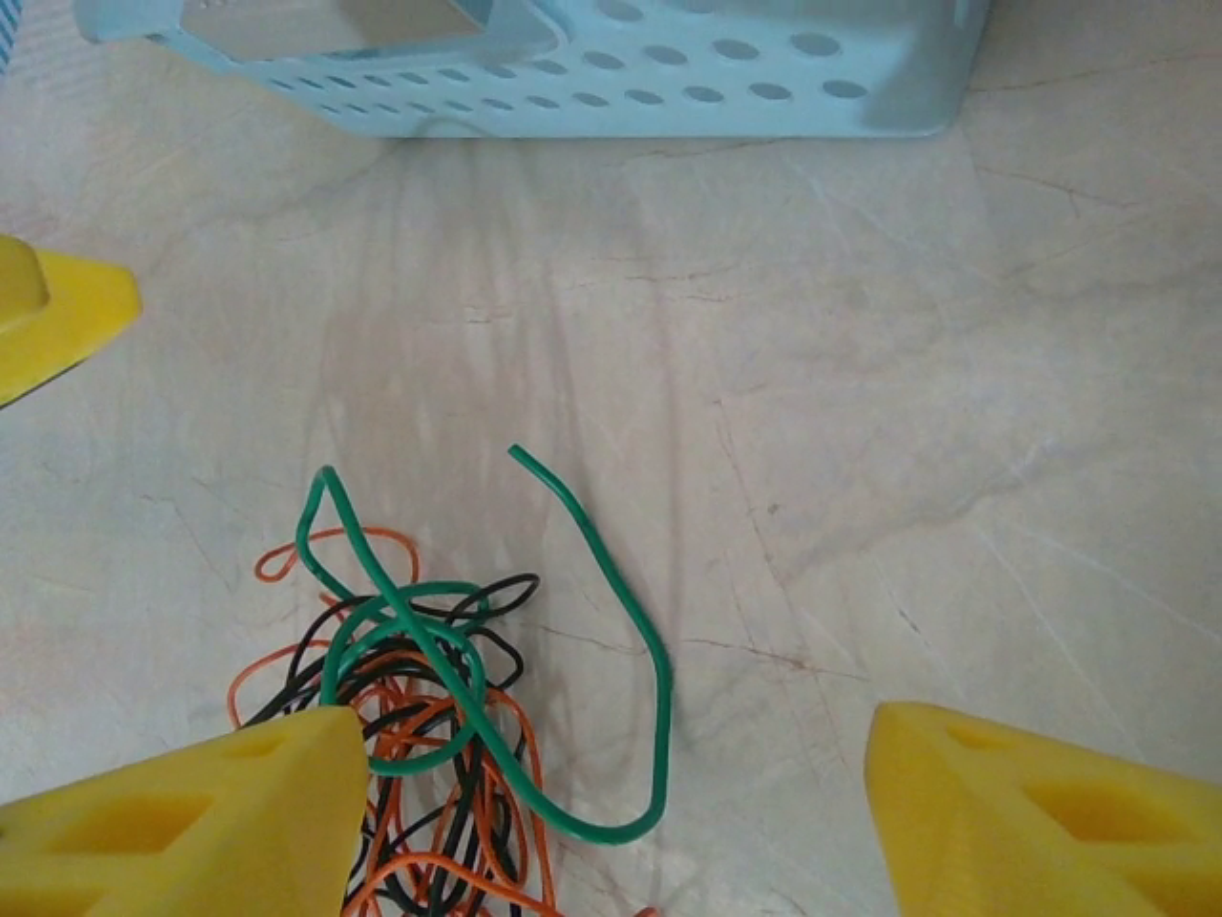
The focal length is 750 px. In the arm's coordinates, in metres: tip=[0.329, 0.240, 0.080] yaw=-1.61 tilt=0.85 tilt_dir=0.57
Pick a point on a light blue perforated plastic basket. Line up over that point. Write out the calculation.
Light blue perforated plastic basket: at (583, 67)
Going straight down, the gripper lands at: (798, 695)
Gap right in the picture ≈ -0.021 m
Gap up in the picture ≈ 0.122 m
Picture right, in the arm's axes = (cos(yaw), sin(yaw)) = (cos(-1.61), sin(-1.61)) = (-0.039, -0.999)
Picture up, in the arm's axes = (-sin(yaw), cos(yaw)) = (0.999, -0.039)
Move = gap right × picture right + gap up × picture up = -0.021 × (-0.039, -0.999) + 0.122 × (0.999, -0.039) = (0.123, 0.016) m
Target = tip + move = (0.329, 0.240) + (0.123, 0.016) = (0.452, 0.256) m
Length of the move = √(0.123² + 0.016²) = 0.124 m
Lined up to begin with (within 0.02 m)? 0.124 ≥ 0.02, so no
